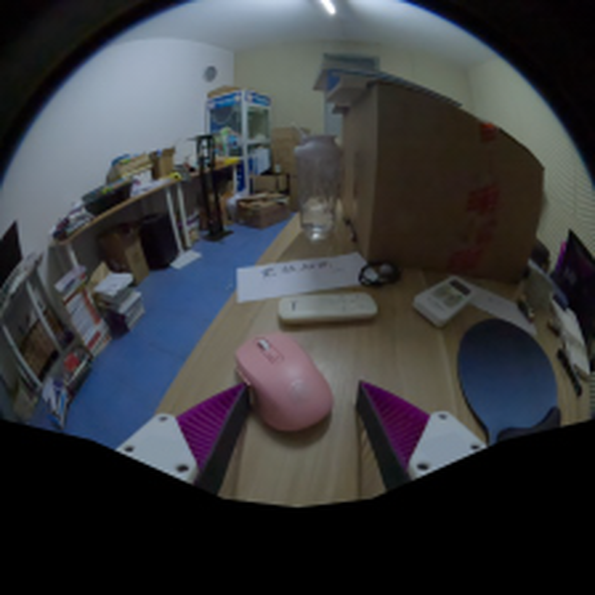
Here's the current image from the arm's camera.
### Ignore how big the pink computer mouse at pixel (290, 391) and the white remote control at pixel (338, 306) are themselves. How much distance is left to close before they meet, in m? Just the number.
0.051

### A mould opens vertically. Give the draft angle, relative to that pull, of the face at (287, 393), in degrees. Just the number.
64

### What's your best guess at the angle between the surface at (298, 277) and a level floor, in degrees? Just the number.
0

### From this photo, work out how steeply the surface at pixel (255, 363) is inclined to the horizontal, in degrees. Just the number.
12

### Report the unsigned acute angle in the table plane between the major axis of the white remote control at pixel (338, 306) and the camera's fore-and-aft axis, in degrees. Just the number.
89

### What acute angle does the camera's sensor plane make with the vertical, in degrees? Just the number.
37

